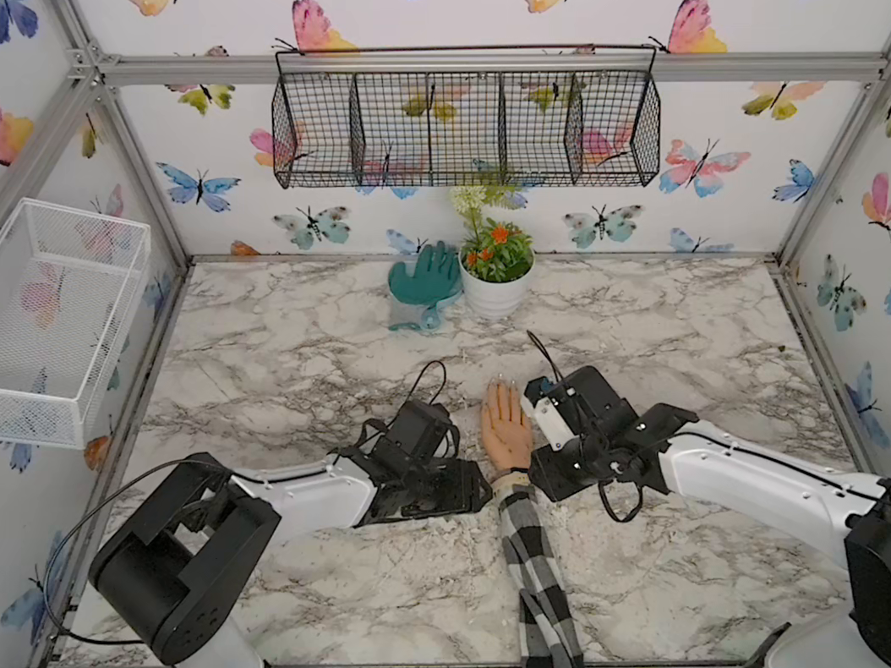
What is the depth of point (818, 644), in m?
0.566
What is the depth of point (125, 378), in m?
1.095
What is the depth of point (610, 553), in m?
0.881
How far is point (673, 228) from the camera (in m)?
1.237
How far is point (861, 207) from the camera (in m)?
1.050
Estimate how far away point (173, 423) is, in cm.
100.9
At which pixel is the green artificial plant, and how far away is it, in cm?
(498, 252), 100.1 cm
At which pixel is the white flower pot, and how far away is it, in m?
(490, 300), 1.098 m
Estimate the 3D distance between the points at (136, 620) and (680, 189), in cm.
104.9
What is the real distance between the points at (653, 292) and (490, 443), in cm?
46.6
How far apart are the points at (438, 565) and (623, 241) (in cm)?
71.8
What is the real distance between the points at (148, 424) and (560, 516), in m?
0.653
